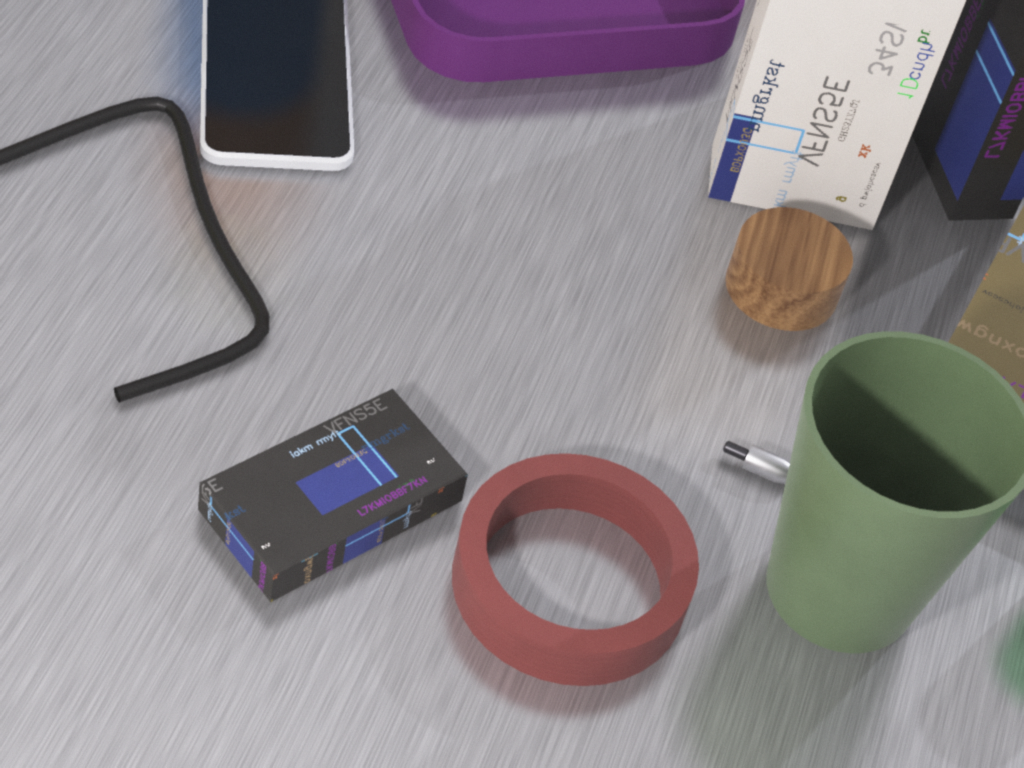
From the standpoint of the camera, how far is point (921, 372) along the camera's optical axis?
81.7 centimetres

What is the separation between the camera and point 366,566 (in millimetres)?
835

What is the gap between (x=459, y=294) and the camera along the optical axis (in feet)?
3.080

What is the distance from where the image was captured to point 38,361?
0.877 metres

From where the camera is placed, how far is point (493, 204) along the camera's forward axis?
979 mm

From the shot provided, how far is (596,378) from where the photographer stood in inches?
36.17

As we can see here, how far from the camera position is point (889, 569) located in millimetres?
784

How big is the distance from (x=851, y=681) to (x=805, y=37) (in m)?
0.290

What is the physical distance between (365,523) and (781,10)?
0.298 metres

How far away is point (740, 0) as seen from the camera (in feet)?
3.491

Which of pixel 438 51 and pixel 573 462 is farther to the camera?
pixel 438 51

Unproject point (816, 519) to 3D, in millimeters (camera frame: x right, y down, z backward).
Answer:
(116, 52, -787)

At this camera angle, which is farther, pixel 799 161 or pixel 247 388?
pixel 799 161

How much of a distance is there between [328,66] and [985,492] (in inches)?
15.57

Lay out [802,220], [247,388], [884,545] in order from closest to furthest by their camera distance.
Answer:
[884,545] → [247,388] → [802,220]

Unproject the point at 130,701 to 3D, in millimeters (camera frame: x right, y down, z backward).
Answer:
(-144, 120, -779)

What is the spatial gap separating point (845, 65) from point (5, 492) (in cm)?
41.4
